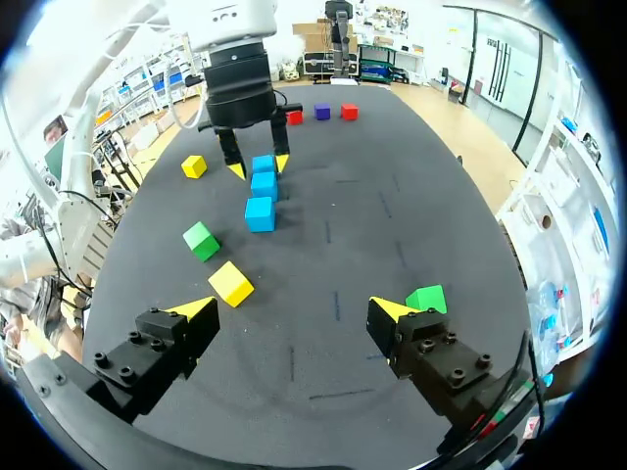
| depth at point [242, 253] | 0.237 meters |
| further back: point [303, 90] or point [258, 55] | point [303, 90] |
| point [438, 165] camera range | 0.311 meters |
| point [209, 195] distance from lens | 0.300 meters |
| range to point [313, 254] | 0.229 meters |
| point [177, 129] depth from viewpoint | 2.308 meters |
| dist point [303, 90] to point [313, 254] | 0.575 meters |
